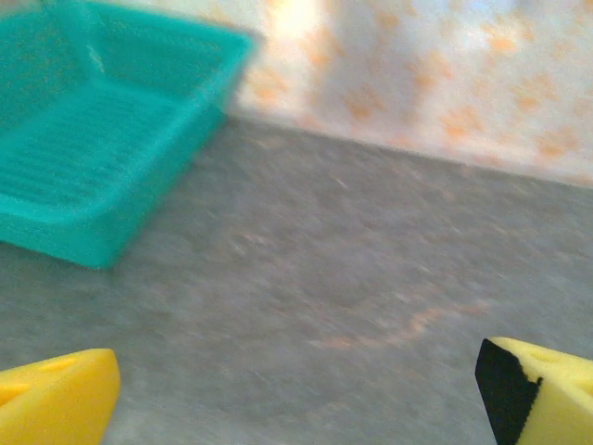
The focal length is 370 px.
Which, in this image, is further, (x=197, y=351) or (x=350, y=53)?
(x=350, y=53)

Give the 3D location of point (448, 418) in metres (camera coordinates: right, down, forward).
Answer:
(0.117, 0.145, 0.268)

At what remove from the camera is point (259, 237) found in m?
0.366

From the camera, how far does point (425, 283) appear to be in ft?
1.163

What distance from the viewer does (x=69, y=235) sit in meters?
0.262

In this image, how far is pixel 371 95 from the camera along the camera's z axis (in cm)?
51.0

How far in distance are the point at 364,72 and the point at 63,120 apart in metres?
0.391

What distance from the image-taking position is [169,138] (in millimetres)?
292

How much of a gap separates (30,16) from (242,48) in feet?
0.787

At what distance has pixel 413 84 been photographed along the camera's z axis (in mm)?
491

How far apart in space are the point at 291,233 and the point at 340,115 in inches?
9.53

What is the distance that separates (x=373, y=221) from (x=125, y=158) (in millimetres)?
289

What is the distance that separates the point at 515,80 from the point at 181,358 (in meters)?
0.511

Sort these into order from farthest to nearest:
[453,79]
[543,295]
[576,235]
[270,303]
[453,79] → [576,235] → [543,295] → [270,303]

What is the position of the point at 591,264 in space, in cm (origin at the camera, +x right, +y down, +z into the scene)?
(33.7, 4.6, 40.6)

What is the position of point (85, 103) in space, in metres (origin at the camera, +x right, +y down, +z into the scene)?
(-0.274, -0.159, 0.480)

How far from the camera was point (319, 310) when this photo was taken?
1.044 feet

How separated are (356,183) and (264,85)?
0.201 metres

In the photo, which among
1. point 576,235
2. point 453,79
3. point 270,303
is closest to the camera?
point 270,303

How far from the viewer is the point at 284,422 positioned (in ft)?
0.827

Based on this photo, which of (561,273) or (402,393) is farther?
(561,273)

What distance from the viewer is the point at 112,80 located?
0.514 meters

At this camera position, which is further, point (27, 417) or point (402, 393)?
point (402, 393)
